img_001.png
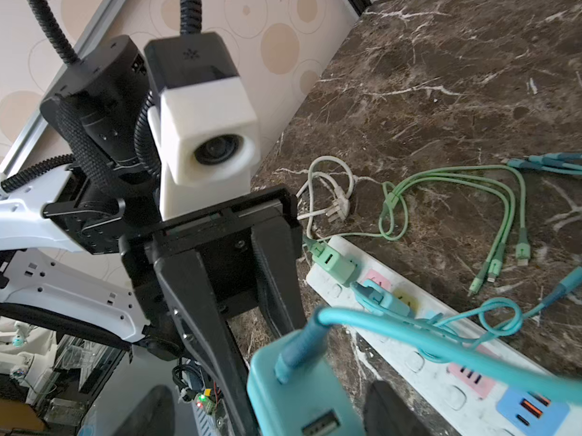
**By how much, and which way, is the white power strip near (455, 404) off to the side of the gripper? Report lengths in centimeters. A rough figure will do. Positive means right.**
16

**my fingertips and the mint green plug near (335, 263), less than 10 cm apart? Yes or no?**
No

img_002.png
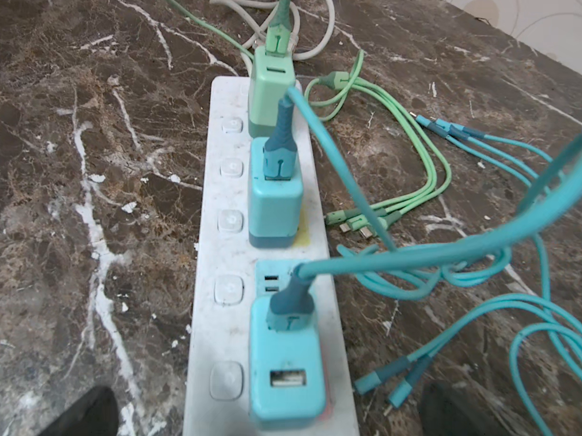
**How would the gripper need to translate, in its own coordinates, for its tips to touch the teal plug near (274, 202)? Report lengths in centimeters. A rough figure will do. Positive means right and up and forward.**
0, 2, 9

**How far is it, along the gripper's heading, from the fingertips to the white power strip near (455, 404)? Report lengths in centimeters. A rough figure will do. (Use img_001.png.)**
12

